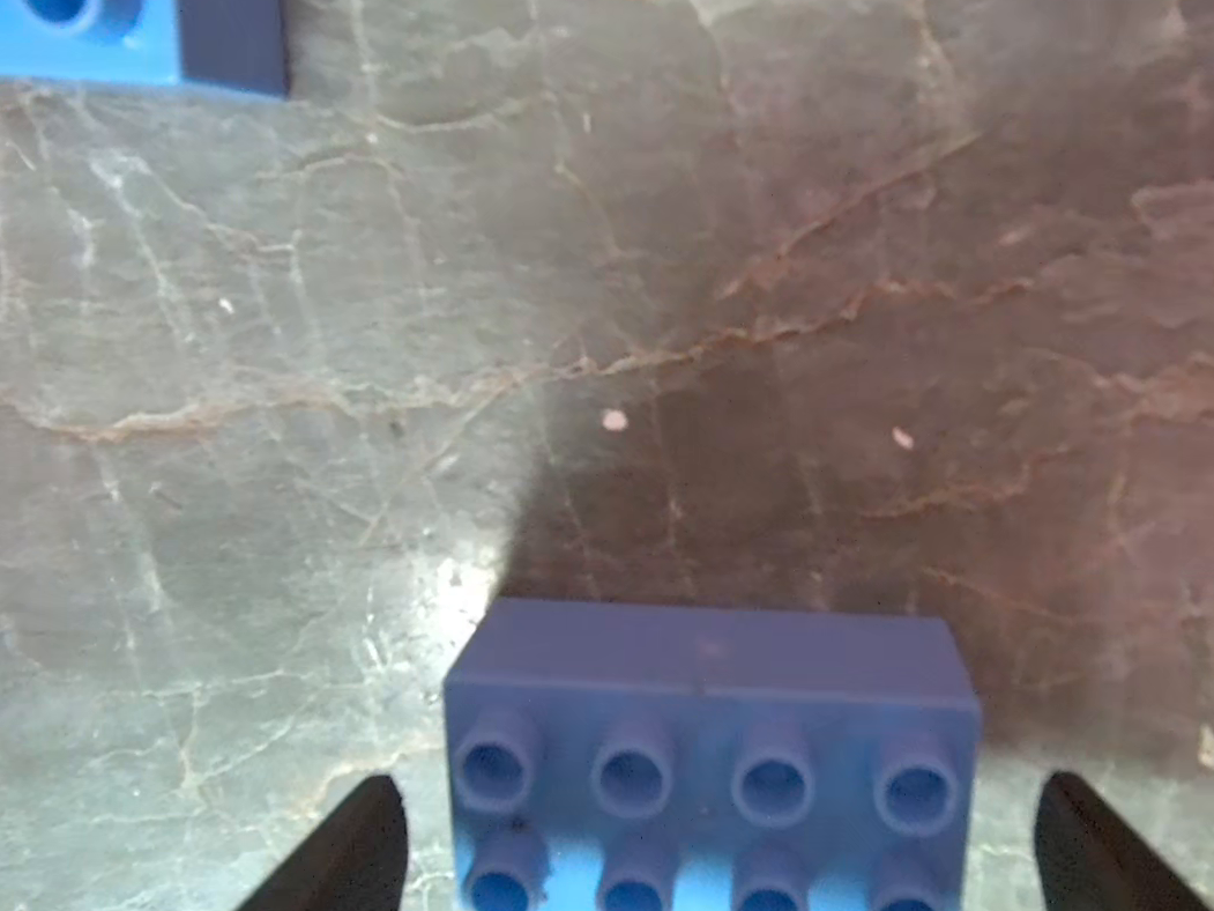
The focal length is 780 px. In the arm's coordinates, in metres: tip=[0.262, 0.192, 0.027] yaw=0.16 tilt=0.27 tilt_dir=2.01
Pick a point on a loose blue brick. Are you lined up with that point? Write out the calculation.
Loose blue brick: pixel (706, 761)
Spot straight below the gripper: (725, 827)
Error right in the image ≈ -0.002 m
Error up in the image ≈ 0.011 m
Image right, in the arm's axes = (cos(yaw), sin(yaw)) = (cos(0.16), sin(0.16)) = (0.987, 0.159)
Image up, in the arm's axes = (-sin(yaw), cos(yaw)) = (-0.159, 0.987)
Move = error right × image right + error up × image up = -0.002 × (0.987, 0.159) + 0.011 × (-0.159, 0.987) = (-0.004, 0.011) m
Target = tip + move = (0.262, 0.192) + (-0.004, 0.011) = (0.258, 0.203) m
Distance to move = √((-0.004)² + 0.011²) = 0.012 m
Lined up (within 0.02 m)? 0.012 < 0.02, so yes
